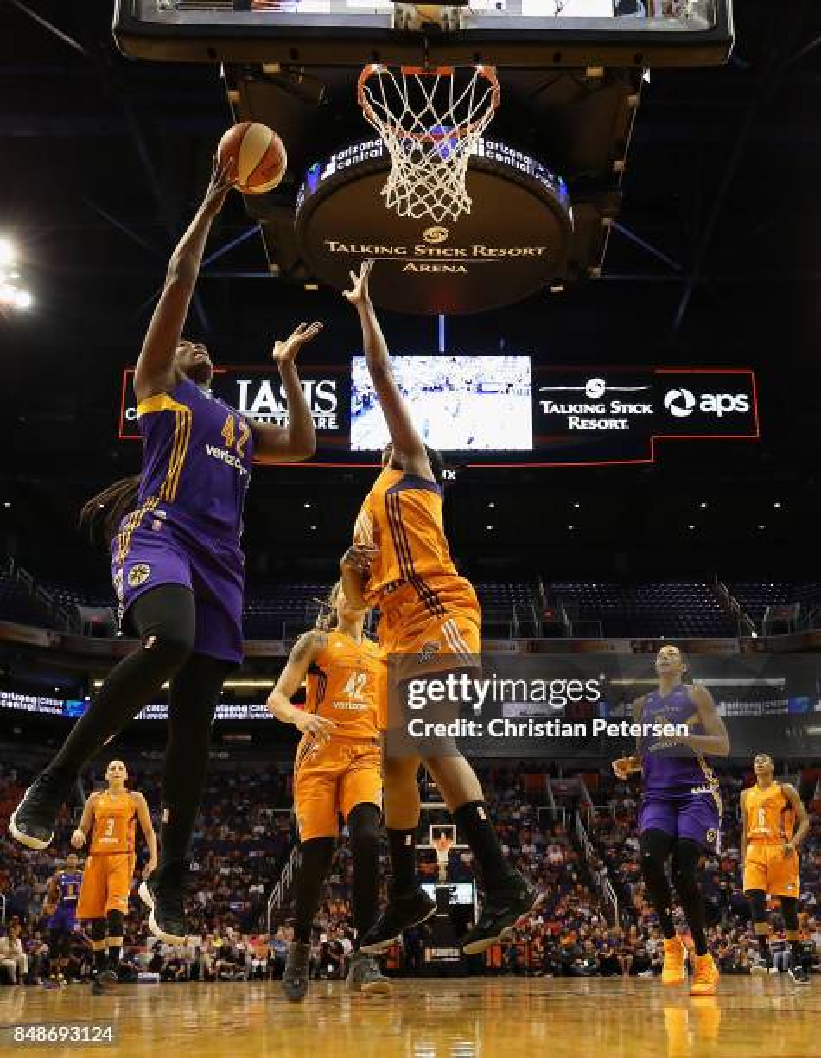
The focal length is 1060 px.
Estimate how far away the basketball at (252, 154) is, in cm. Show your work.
Opposite edges: (252, 121), (252, 195)
Physical size ≈ 29.5 cm
Size in the image = 195 - 121 = 74 px
Distance from the camera = focal length × physical size / size in the image = 1060 × 29.5 / 74 = 422.6 cm
